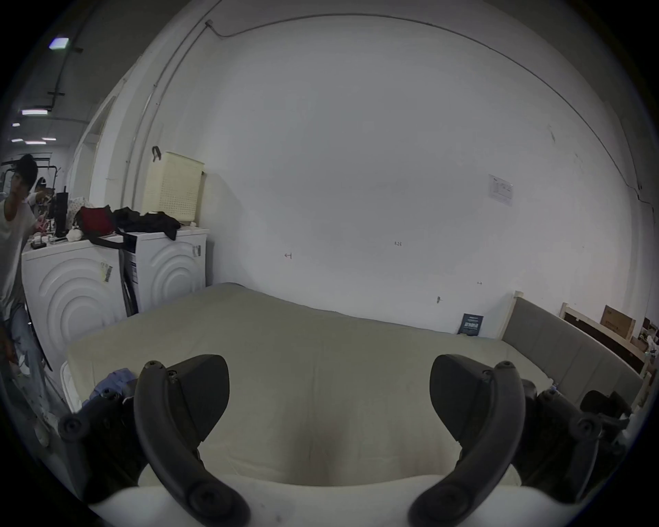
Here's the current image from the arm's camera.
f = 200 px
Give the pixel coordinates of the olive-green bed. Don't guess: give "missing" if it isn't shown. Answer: x=320, y=339
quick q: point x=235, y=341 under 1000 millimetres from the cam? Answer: Yes
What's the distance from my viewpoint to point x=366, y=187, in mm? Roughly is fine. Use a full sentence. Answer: The distance from the camera to point x=366, y=187 is 1052 millimetres.
